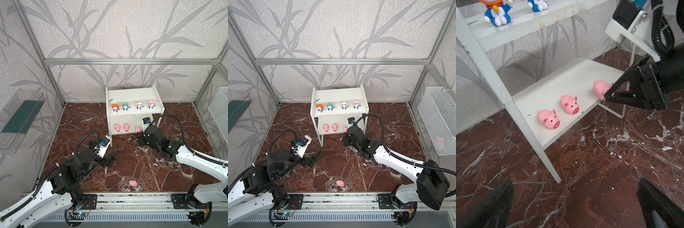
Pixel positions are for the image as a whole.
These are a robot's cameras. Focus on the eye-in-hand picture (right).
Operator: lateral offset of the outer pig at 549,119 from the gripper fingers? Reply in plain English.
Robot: 2 inches left to line up with the outer pig at 549,119.
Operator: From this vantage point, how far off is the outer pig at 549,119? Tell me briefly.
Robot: Roughly 10 inches.
